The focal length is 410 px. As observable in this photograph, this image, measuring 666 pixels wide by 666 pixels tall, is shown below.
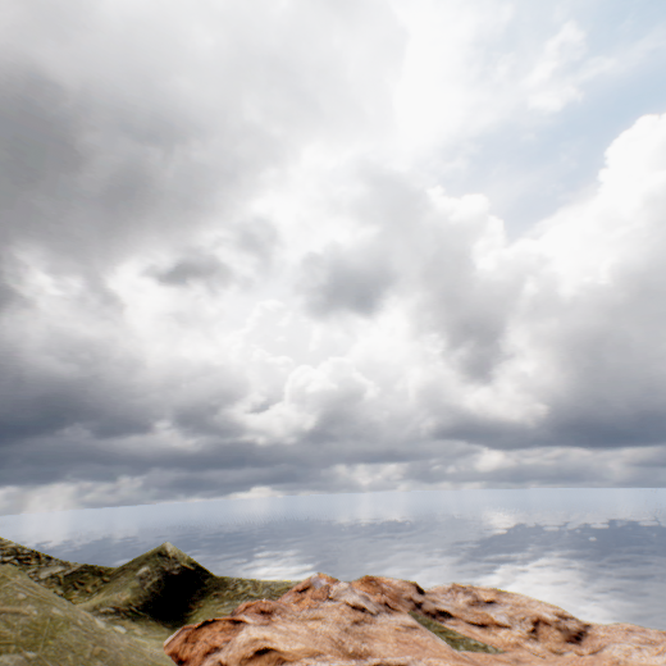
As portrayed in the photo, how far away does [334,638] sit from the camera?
22.5 metres

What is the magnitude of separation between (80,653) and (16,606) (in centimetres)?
336

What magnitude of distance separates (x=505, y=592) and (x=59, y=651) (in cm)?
3977

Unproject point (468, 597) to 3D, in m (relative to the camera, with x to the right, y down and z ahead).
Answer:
(12.17, 24.12, 37.09)

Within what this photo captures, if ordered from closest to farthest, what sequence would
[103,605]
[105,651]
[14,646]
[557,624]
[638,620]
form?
[14,646]
[105,651]
[103,605]
[557,624]
[638,620]

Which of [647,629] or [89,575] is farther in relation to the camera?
[647,629]

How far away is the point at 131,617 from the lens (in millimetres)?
29193

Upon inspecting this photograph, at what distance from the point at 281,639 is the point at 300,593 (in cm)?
1047

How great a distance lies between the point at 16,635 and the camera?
1523cm

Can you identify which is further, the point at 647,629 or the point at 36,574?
the point at 647,629

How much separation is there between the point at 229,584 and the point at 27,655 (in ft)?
72.5

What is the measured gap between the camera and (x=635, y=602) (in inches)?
2898

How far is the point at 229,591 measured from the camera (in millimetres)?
33566

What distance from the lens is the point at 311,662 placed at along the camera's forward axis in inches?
713

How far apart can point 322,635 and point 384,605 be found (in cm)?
920

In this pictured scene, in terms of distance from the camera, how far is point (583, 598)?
250 feet

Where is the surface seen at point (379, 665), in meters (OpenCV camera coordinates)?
(1.94, 14.03, 17.15)

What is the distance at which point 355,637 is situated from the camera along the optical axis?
23259 millimetres

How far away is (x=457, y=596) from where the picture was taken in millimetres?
36954

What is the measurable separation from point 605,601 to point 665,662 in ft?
190

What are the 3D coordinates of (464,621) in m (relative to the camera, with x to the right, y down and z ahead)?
(10.66, 23.75, 33.45)

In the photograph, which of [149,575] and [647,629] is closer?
[149,575]

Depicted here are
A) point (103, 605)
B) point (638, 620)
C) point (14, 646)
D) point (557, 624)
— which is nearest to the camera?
point (14, 646)
